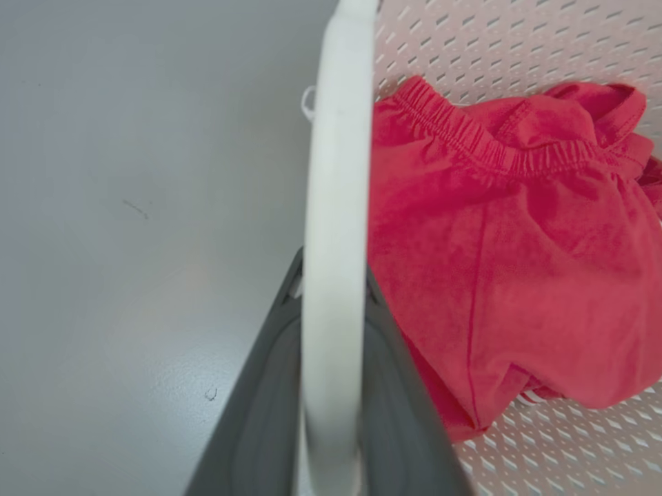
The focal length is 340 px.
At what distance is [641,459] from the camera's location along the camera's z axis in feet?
0.59

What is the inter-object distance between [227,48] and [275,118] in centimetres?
5.0

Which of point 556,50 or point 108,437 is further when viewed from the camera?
point 108,437

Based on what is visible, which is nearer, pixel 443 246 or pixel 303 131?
pixel 443 246

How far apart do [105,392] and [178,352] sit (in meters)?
0.05

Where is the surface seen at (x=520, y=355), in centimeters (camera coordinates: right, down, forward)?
(8.0, 4.6, 14.6)

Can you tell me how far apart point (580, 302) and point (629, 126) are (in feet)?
0.38

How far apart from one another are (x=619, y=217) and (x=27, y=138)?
0.31 meters

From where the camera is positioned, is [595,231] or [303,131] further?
[303,131]

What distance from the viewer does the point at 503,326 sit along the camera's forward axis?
14.6cm

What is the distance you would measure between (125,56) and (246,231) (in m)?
0.12

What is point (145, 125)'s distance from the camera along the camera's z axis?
194 mm

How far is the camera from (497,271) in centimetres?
14.9

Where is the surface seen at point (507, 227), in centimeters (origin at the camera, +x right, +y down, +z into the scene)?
(8.0, -0.9, 15.6)

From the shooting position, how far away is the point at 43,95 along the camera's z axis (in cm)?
17.9

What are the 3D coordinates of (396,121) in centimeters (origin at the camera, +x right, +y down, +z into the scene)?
(3.2, -6.2, 16.6)

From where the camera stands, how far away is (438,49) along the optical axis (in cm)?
16.0

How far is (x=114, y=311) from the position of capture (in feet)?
0.66

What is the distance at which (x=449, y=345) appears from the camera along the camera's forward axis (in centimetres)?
14.9

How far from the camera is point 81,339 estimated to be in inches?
7.79

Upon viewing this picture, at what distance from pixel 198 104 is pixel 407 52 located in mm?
125
